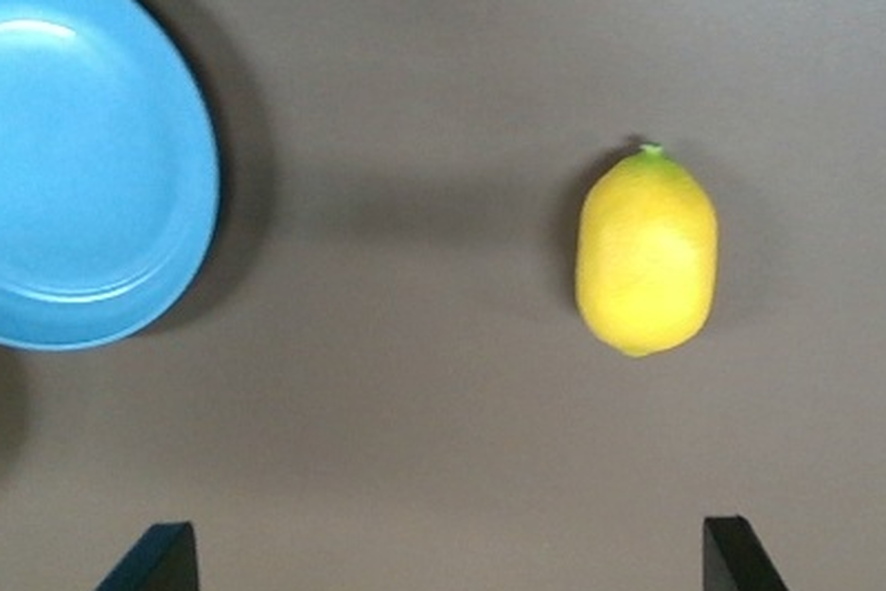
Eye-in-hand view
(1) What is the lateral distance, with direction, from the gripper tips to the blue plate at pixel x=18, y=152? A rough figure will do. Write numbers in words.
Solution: left by twenty-two centimetres
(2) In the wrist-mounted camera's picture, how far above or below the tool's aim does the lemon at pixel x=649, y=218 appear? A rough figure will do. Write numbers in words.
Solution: up by four centimetres
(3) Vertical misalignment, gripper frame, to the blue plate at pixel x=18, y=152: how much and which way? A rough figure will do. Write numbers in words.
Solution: up by six centimetres
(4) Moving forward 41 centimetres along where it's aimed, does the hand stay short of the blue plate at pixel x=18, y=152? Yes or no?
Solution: no
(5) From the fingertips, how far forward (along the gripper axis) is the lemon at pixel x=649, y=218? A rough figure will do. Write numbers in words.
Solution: eighteen centimetres
